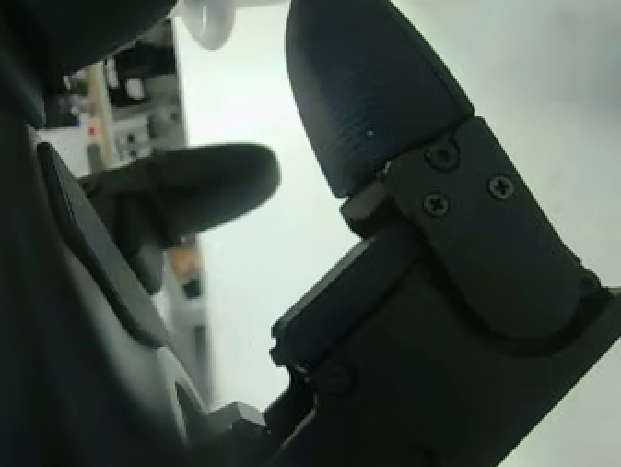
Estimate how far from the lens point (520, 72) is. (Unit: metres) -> 0.137 metres
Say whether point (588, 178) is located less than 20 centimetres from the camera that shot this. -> yes
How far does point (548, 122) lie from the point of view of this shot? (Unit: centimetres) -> 13.4 centimetres
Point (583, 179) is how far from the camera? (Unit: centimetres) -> 13.0 centimetres
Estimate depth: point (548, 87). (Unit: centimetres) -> 13.2 centimetres
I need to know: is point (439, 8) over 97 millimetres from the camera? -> yes
